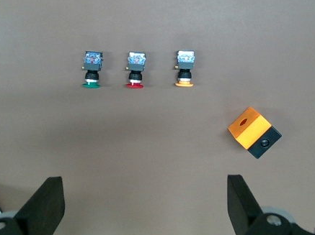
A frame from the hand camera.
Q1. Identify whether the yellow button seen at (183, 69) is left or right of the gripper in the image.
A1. Right.

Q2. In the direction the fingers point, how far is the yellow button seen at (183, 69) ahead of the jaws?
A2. 0.443 m.

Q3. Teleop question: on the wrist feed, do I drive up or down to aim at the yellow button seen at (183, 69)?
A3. Up.

